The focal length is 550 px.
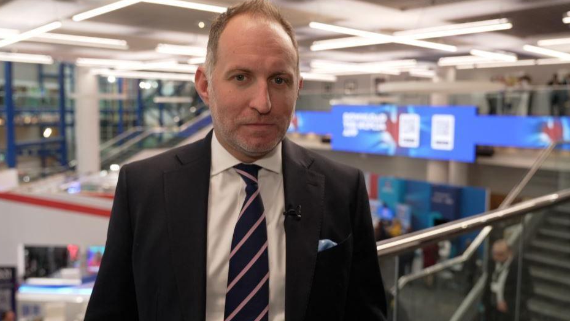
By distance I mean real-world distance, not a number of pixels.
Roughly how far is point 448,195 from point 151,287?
12489 mm

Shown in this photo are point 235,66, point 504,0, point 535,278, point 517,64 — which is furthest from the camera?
point 517,64

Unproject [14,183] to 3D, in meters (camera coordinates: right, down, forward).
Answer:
(-8.50, 0.73, 17.32)

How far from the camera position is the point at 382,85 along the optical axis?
328 inches

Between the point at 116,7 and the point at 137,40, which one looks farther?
the point at 137,40

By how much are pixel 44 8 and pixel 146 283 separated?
1105 centimetres

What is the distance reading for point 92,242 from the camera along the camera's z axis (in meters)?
9.14

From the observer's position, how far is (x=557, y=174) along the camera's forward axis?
6831 millimetres

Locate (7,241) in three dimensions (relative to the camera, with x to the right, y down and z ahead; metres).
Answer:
(-5.08, 1.48, 10.10)

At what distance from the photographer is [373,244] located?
4.32ft

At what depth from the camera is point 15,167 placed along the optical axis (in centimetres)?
2041

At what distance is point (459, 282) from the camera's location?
10.5 ft

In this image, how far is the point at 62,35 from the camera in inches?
439

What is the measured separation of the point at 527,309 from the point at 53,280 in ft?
26.0

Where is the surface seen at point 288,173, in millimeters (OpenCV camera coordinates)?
(8, 30, 1263)

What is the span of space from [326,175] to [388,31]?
42.0 ft

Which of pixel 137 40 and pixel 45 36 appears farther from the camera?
pixel 137 40

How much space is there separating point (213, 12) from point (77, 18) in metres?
2.34

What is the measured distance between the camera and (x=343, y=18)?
39.6 ft

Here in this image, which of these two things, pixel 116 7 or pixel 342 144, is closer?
pixel 116 7

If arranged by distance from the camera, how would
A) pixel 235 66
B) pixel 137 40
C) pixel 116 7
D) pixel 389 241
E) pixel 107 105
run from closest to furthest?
1. pixel 235 66
2. pixel 389 241
3. pixel 116 7
4. pixel 137 40
5. pixel 107 105

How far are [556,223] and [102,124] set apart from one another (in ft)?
96.0

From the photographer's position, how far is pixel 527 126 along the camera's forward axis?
12.2 meters
